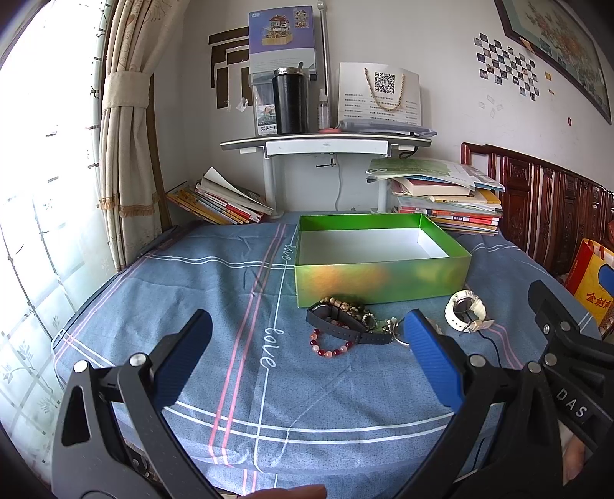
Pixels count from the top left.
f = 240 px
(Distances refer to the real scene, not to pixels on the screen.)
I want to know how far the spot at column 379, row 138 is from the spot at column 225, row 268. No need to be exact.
403 mm

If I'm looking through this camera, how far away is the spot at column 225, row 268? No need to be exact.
444 mm

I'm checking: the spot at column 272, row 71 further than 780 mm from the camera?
No

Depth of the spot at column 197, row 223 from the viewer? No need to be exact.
685 mm

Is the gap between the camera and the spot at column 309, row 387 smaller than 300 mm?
Yes

